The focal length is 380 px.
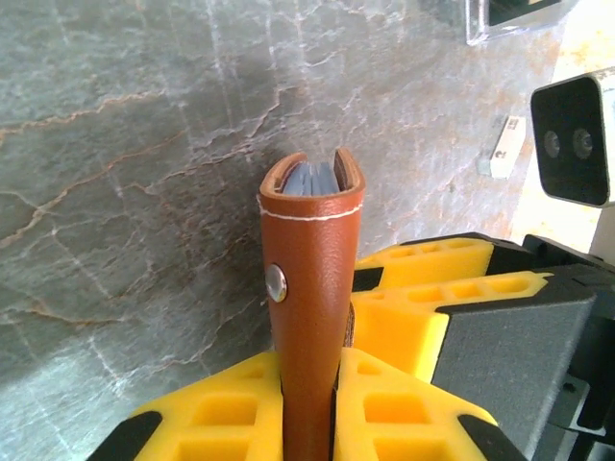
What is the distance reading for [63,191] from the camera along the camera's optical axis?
0.266ft

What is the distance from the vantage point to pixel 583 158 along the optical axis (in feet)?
0.415

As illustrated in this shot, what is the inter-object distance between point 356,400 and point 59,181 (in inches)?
2.96

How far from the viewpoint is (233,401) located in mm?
71

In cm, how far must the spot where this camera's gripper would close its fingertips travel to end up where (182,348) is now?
4.7

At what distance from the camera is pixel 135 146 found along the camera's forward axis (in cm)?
9.1

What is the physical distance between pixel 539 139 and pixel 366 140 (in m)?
0.069

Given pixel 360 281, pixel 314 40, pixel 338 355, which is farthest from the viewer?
pixel 360 281

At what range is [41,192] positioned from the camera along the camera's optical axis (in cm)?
7.8

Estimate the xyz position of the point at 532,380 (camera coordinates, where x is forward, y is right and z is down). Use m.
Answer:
(0.101, 0.062, 0.040)

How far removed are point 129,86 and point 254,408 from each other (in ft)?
0.244

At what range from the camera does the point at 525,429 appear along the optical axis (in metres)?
0.105

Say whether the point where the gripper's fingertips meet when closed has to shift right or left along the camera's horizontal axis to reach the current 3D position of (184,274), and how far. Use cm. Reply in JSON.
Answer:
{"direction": "left", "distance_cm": 3.7}

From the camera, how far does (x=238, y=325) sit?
0.138m

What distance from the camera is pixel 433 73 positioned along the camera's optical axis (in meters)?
0.213

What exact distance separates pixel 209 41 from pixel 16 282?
0.073 metres

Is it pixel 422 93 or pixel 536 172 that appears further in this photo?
pixel 536 172

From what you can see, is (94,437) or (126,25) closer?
(126,25)

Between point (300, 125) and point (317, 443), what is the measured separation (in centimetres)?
10.1

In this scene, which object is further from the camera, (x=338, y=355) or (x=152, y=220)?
(x=152, y=220)

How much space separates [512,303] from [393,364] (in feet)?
0.118

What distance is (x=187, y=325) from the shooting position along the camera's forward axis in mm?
119

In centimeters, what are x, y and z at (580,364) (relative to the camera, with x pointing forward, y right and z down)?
(10.8, 8.0, 3.8)

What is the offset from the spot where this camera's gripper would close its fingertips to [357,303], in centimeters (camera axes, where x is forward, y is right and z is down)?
(2.4, 1.6, -1.2)

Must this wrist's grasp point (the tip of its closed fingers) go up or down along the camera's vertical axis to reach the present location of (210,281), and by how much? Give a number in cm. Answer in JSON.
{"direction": "up", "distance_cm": 1.8}

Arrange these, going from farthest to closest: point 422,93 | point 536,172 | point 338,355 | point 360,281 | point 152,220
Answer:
point 536,172 > point 422,93 > point 360,281 > point 152,220 > point 338,355

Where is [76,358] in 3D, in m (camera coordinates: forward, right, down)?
(0.093, -0.056, 0.032)
